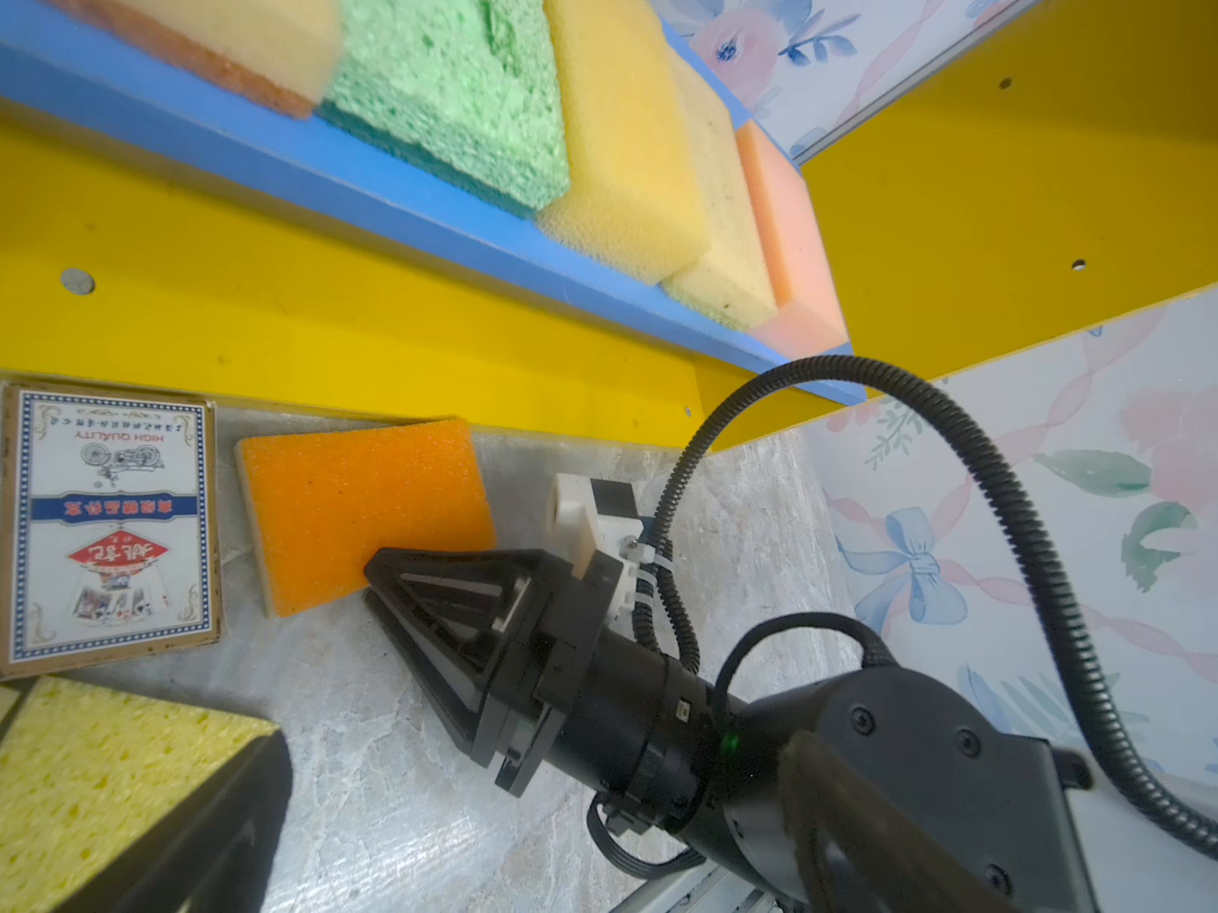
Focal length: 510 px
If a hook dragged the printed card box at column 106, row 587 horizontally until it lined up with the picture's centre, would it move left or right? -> right
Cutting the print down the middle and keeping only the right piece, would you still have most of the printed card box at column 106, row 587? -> no
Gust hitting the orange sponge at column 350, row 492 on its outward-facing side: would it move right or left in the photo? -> right
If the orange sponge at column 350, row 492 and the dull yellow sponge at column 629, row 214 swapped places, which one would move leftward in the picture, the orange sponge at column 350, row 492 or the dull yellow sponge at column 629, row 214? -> the dull yellow sponge
